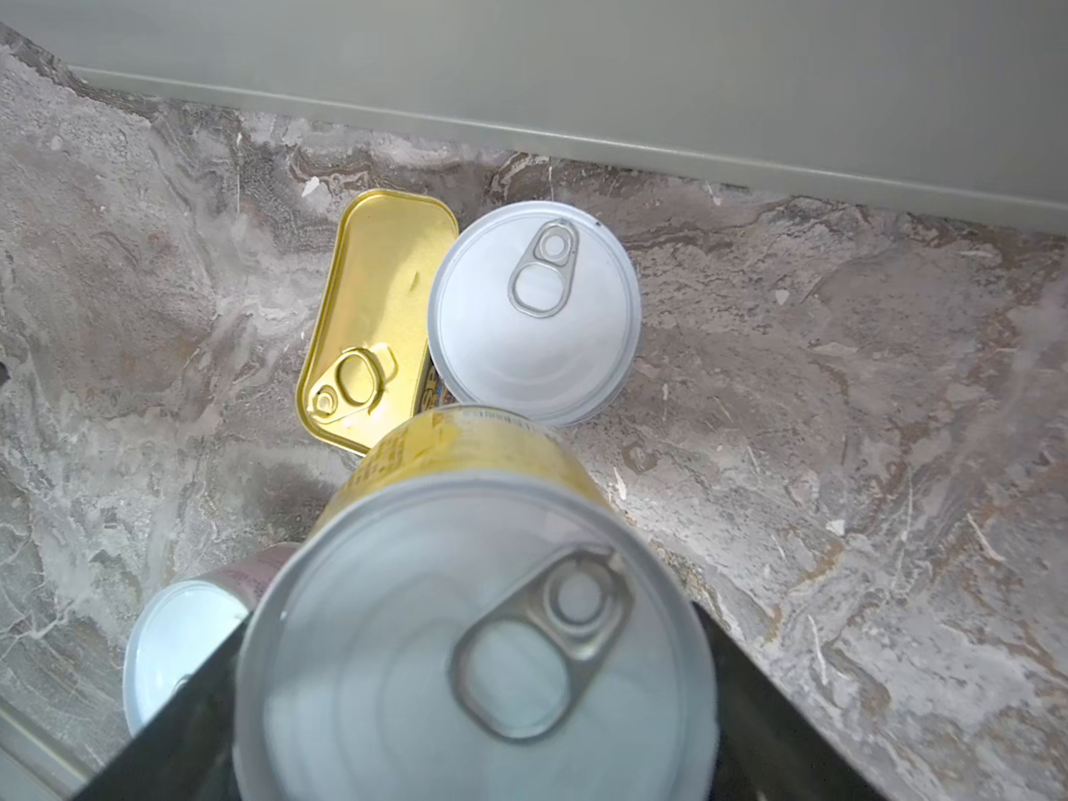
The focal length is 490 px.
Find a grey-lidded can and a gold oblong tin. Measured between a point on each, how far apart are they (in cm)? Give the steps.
Grey-lidded can: pixel (474, 651), depth ≈ 7.6 cm
Gold oblong tin: pixel (370, 377), depth ≈ 20.2 cm
Gap across the image ≈ 5.2 cm
Depth gap = 20.2 − 7.6 = 12.6 cm
Total distance = √(gap across the image² + depth gap²) = √(5.2² + 12.6²) = 13.6 cm
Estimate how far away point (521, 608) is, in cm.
7.6
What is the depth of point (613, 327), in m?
0.164
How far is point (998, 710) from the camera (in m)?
0.171
